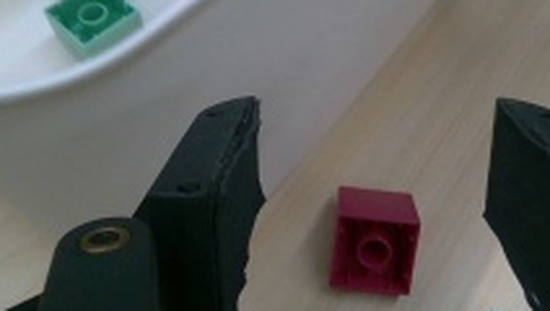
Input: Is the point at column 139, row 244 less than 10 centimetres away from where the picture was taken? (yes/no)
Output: yes
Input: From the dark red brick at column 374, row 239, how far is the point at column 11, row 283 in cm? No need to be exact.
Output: 14 centimetres
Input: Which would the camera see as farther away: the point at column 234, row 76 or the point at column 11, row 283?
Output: the point at column 11, row 283
